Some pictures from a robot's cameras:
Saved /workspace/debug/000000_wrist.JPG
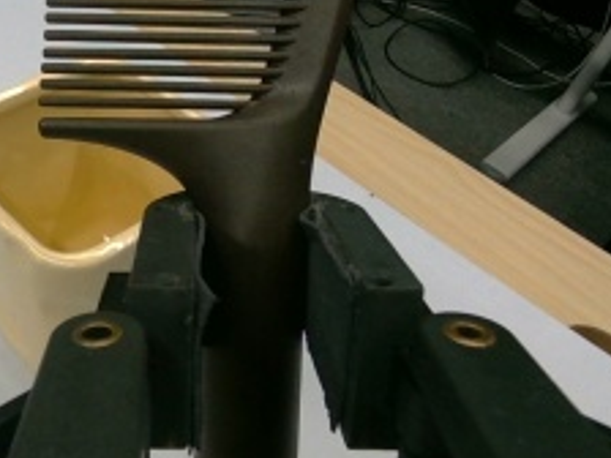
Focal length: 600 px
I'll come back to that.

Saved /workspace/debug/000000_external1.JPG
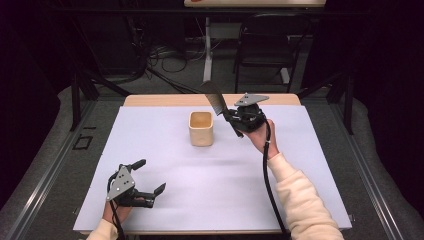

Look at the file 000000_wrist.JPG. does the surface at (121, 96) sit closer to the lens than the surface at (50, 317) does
yes
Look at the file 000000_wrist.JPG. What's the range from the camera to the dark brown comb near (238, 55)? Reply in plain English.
Looks like 0.093 meters.
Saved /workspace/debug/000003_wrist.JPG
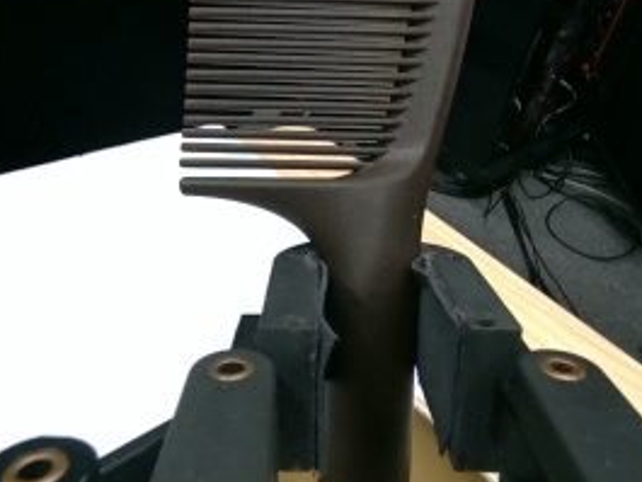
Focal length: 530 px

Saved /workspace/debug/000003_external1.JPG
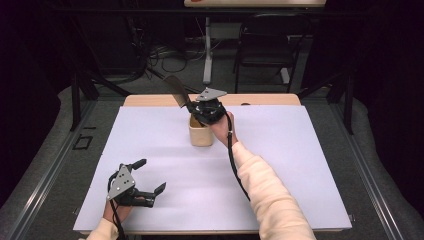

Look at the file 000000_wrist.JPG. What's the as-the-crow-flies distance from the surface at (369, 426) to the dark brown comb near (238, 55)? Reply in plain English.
They're about 0.058 meters apart.
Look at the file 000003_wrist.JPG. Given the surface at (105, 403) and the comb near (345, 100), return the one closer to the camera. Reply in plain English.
I'd say the comb near (345, 100).
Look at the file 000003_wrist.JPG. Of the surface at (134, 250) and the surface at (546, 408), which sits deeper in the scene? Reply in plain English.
The surface at (134, 250) is farther.
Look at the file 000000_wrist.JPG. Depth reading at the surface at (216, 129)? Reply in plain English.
Estimated at 0.092 meters.
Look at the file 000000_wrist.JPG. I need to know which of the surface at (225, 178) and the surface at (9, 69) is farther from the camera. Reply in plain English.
Looks like the surface at (9, 69).
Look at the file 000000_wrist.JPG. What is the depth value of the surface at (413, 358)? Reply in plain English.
0.074 meters, roughly.
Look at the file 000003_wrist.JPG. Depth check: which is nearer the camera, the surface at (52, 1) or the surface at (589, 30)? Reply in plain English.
the surface at (52, 1)
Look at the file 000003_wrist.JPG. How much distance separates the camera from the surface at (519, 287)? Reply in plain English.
About 0.379 meters from the camera.
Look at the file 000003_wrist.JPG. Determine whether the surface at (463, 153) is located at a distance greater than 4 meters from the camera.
no
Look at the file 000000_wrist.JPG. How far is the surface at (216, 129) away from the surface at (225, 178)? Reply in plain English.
About 0.008 meters, straight-line.
